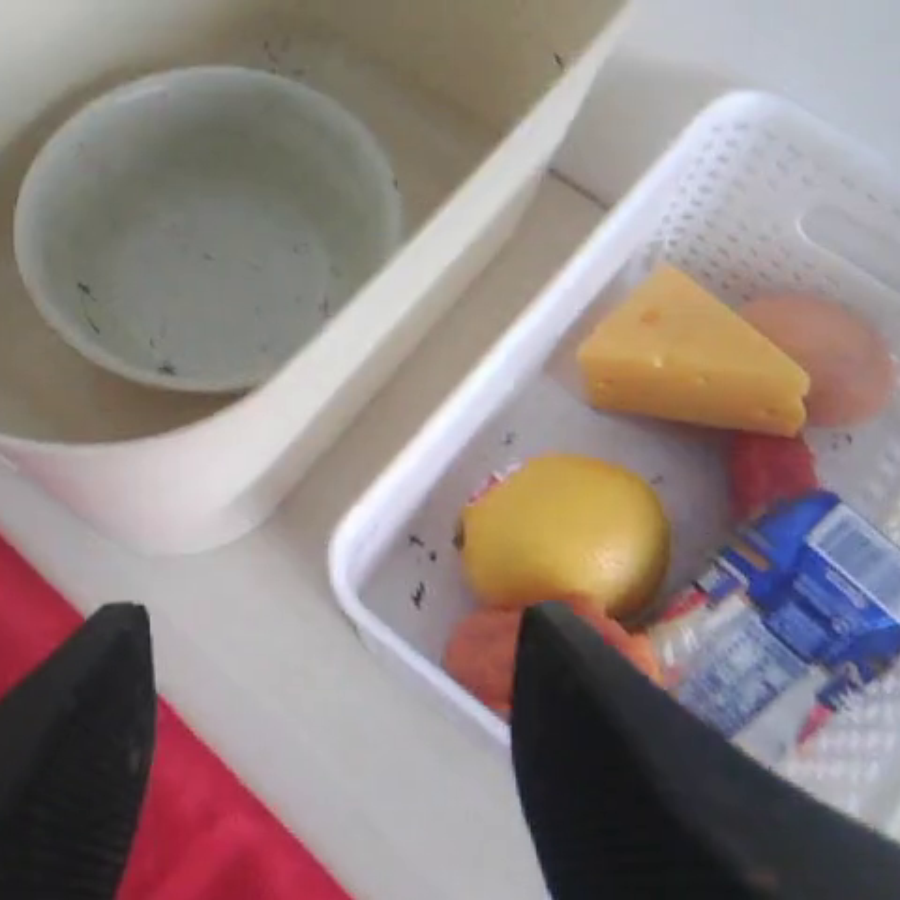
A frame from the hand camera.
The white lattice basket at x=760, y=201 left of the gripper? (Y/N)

N

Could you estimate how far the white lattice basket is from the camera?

approximately 31.7 cm

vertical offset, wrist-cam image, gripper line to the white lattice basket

2.9 cm up

